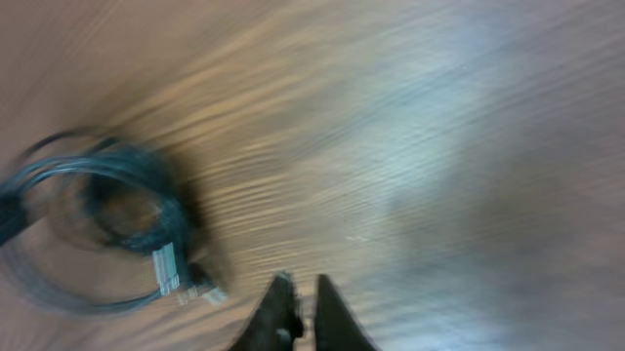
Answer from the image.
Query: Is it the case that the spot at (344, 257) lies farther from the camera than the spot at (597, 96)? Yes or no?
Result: yes
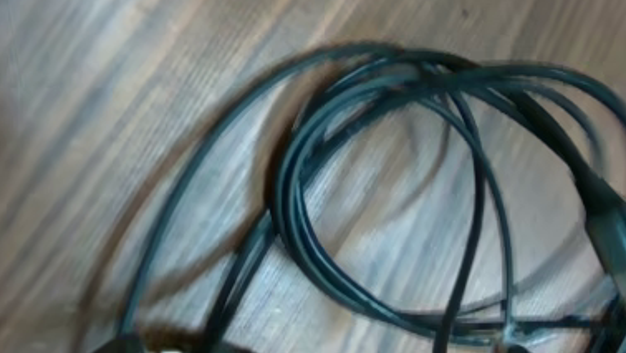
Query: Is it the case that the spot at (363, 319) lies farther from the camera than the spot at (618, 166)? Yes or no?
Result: no
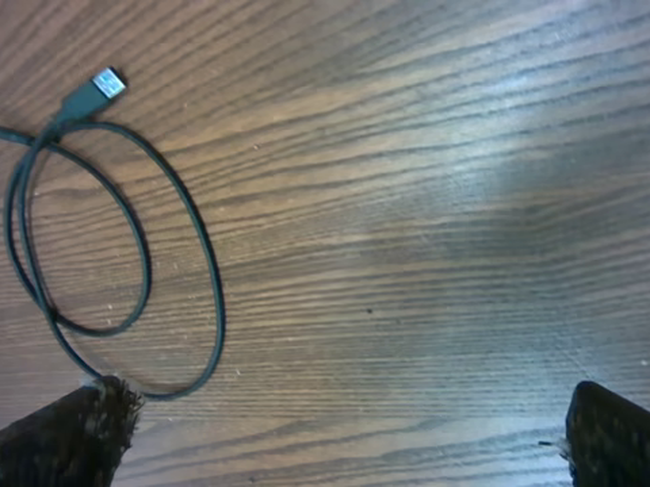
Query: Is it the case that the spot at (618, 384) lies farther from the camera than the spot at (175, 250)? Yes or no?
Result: no
